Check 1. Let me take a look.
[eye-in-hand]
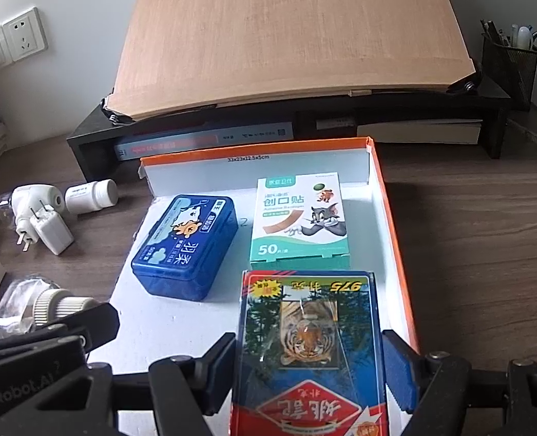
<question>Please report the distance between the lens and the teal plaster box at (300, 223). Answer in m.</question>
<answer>0.28 m or so.</answer>
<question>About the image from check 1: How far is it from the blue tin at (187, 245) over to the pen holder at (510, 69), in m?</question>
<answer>The distance is about 0.46 m.</answer>
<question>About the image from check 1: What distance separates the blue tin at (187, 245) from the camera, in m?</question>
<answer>I'd say 0.28 m.</answer>
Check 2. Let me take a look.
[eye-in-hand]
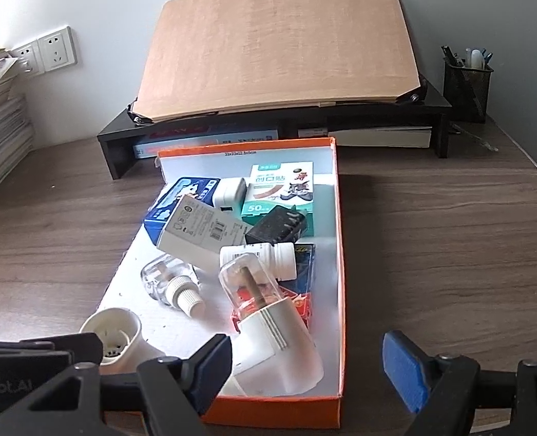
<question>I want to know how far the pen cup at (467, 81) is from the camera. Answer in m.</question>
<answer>Roughly 0.52 m.</answer>
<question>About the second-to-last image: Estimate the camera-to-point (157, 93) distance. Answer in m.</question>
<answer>The depth is 0.36 m.</answer>
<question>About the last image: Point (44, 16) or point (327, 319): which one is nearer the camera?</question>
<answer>Point (327, 319) is in front.</answer>
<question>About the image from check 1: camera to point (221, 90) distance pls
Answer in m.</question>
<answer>It's roughly 0.34 m from the lens.</answer>
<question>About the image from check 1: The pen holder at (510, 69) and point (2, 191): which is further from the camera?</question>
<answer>Point (2, 191) sits farther back.</answer>
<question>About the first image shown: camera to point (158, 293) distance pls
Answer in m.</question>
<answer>Approximately 0.28 m.</answer>
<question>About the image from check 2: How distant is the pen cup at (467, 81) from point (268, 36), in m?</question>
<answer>About 0.31 m, straight-line.</answer>
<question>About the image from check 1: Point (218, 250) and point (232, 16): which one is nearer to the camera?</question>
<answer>Point (218, 250) is closer to the camera.</answer>
